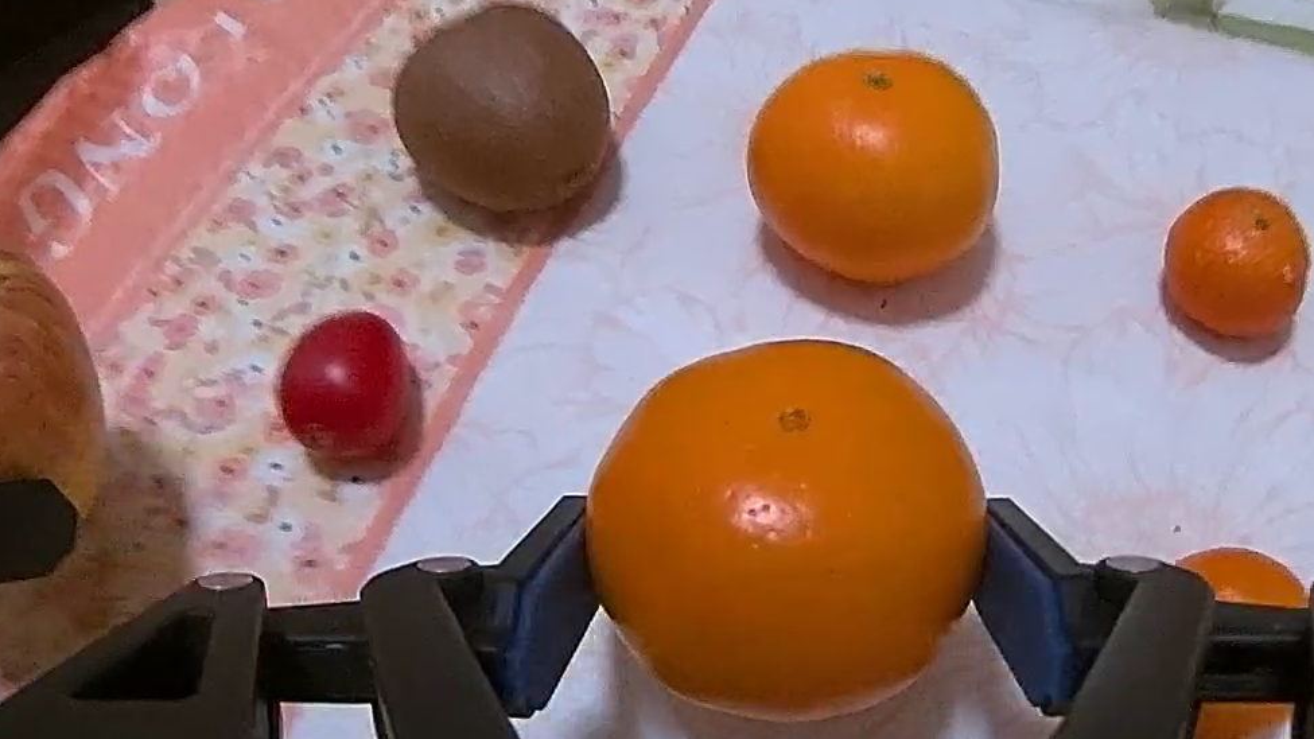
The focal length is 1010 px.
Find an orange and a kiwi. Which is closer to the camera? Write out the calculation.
Orange: at (784, 510), depth ≈ 11.2 cm
Kiwi: at (500, 104), depth ≈ 23.2 cm
Compare the depths: 11.2 < 23.2
Answer: orange
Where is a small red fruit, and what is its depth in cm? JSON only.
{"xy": [343, 377], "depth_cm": 19.3}
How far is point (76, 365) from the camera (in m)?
0.149
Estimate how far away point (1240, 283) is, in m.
0.208
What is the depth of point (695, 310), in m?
0.231
